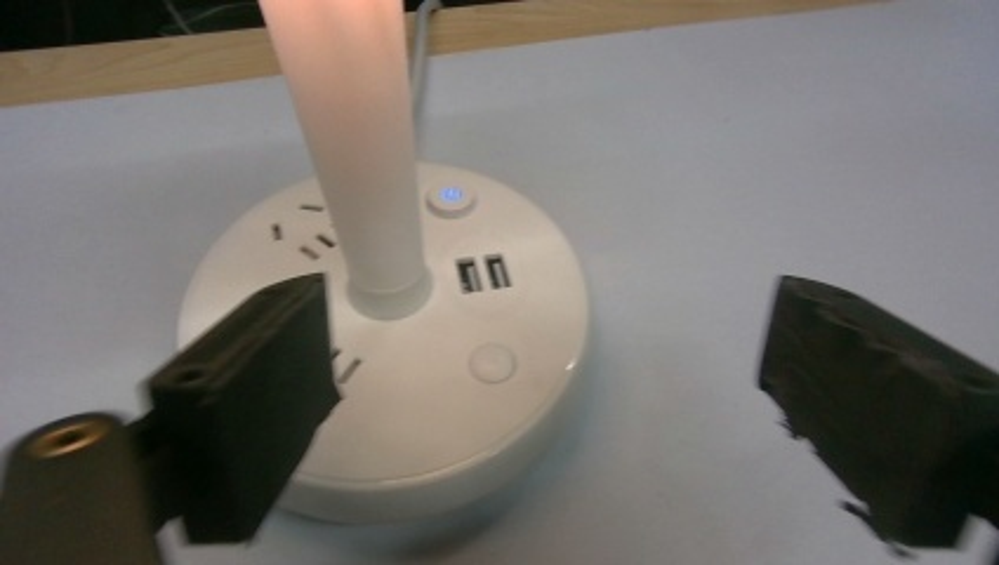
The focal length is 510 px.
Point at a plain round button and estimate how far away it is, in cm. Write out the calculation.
Position in the image: (493, 359)
Edges: (470, 363), (514, 363)
Apparent size = 514 - 470 = 44 px
Actual size ~ 1.2 cm
Distance = focal length * actual size / apparent size = 510 * 1.2 / 44 = 13.9 cm
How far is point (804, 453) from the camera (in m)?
0.15
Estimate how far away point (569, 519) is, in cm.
13.9
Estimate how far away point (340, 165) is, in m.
0.10
